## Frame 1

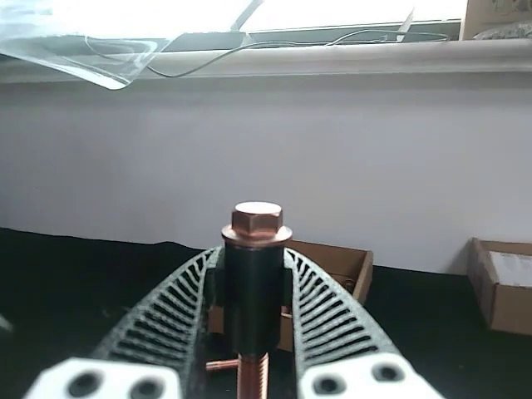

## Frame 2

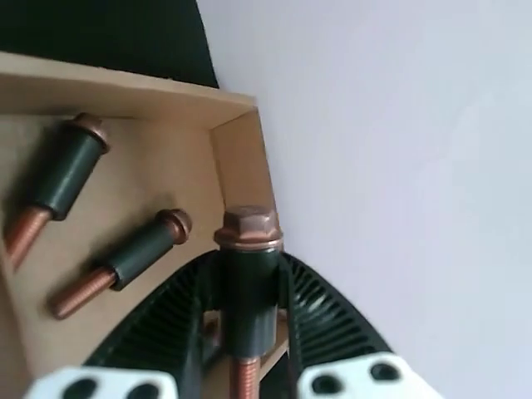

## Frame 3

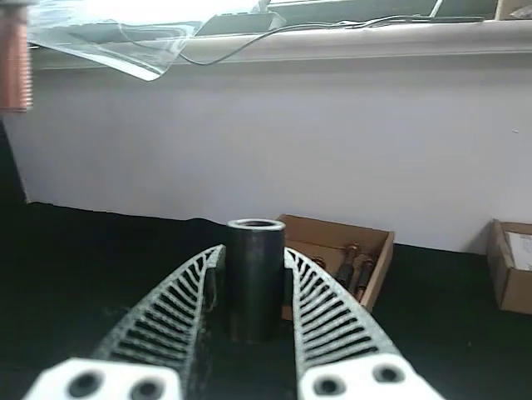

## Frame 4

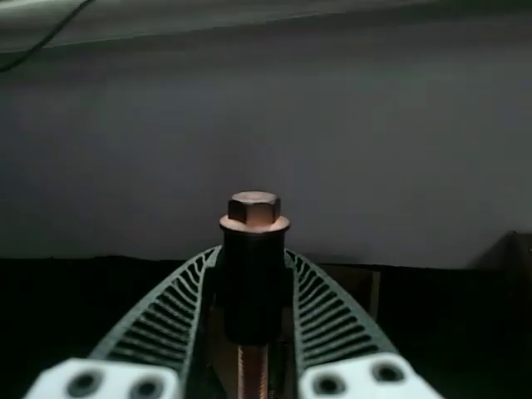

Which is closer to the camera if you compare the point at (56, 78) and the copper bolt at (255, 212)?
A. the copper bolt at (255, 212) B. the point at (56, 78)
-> A. the copper bolt at (255, 212)
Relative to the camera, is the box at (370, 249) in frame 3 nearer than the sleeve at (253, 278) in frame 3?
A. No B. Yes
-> A. No
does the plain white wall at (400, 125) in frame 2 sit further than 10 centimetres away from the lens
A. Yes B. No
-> A. Yes
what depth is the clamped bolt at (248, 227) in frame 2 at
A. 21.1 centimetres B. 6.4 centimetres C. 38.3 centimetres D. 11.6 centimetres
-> D. 11.6 centimetres
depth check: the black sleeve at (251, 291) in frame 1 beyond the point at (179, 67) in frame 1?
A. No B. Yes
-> A. No
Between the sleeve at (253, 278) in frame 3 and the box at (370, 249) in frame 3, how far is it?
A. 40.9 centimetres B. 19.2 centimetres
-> A. 40.9 centimetres
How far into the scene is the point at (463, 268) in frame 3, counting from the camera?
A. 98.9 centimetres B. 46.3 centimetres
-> B. 46.3 centimetres
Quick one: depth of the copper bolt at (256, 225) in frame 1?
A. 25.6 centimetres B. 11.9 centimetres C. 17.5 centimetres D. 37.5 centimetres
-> B. 11.9 centimetres
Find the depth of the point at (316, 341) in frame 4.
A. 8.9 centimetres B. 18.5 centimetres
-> A. 8.9 centimetres
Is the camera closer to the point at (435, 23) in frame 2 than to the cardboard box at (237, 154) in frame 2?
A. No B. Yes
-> B. Yes
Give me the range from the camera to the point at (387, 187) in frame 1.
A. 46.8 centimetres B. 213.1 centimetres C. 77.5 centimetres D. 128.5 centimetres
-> A. 46.8 centimetres
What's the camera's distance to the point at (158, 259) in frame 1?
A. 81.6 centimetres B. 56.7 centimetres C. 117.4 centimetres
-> B. 56.7 centimetres
